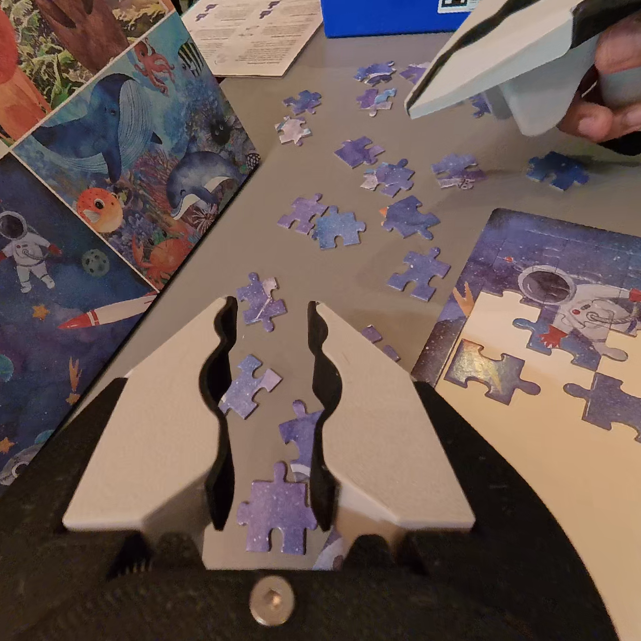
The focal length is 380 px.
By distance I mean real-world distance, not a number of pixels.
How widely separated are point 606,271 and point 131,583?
26.9 centimetres

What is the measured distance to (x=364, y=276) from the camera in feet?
0.82

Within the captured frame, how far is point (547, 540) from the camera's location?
64 millimetres

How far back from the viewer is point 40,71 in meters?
0.19

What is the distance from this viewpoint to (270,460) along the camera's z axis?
18.8cm

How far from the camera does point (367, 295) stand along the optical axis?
24.0cm

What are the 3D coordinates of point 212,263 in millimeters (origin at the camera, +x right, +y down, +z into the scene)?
(-80, -41, 269)

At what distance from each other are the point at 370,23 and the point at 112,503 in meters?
0.50

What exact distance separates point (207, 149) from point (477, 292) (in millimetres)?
212

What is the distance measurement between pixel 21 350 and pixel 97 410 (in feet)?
0.51

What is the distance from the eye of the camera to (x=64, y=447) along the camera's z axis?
0.228 ft

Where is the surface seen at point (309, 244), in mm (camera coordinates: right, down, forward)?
(-10, -53, 270)

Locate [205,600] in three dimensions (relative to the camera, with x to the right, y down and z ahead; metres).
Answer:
(-0.015, 0.037, 0.046)

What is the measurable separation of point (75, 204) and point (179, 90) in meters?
0.11

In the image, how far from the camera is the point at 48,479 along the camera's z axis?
6.3 centimetres

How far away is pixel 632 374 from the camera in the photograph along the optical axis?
199 millimetres

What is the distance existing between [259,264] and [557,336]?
7.12 inches

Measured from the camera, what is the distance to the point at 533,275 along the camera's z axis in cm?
23.7
